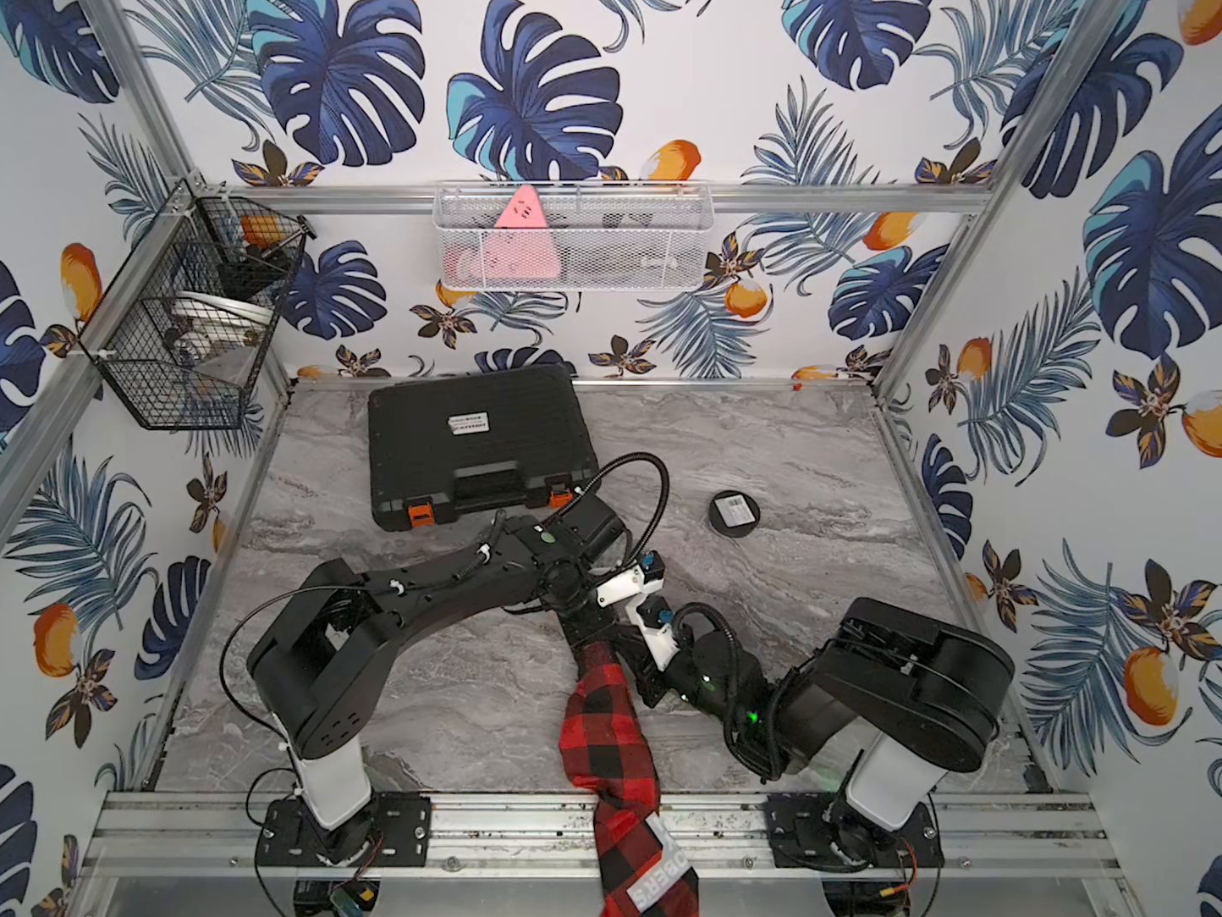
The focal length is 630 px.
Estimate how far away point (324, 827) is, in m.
0.631
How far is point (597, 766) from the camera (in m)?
0.752
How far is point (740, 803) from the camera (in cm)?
79.2
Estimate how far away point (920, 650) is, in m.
0.533
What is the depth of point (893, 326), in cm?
118.1
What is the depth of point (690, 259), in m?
0.903
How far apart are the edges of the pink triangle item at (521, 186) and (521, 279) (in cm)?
13.1
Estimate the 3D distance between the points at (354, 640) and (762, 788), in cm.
60.2
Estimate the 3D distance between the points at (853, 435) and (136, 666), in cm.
120.5
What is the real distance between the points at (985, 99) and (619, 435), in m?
0.715
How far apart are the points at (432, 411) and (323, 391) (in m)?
0.282
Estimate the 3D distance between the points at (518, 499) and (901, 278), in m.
0.763
